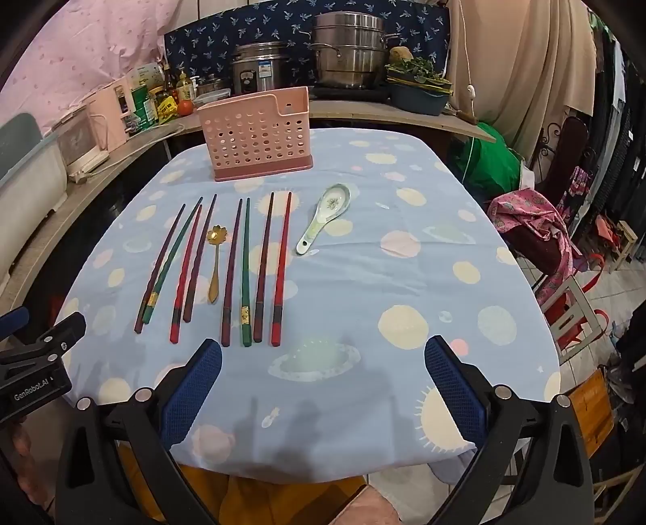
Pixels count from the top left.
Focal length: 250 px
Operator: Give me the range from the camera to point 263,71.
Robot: About 71.9 centimeters
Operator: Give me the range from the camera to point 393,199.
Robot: About 34.8 centimeters
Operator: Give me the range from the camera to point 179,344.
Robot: About 20.7 centimeters
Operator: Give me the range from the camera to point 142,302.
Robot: About 24.0 centimeters
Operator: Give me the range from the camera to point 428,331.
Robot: About 21.3 centimeters
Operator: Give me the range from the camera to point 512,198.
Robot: About 75.6 centimeters
